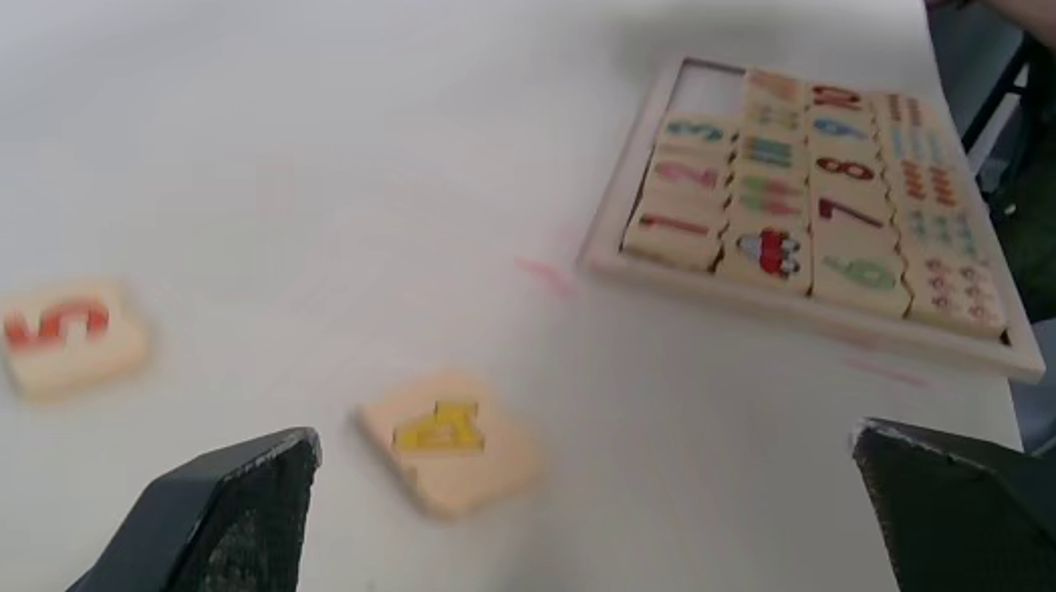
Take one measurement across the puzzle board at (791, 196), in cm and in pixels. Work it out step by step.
True size ≈ 12.7 cm
Endpoints: (623, 154), (998, 248)
Size in pixels = sqrt((998 - 623)^2 + (248 - 154)^2) = 387 px
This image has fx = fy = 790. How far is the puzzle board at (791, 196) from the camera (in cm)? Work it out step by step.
Depth = focal length * true size / size in pixels = 790 * 12.7 / 387 = 25.9 cm
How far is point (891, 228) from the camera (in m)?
0.256
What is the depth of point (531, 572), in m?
0.149
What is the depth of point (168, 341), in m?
0.189
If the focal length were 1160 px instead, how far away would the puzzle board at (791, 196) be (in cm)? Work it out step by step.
Depth = focal length * true size / size in pixels = 1160 * 12.7 / 387 = 38.1 cm
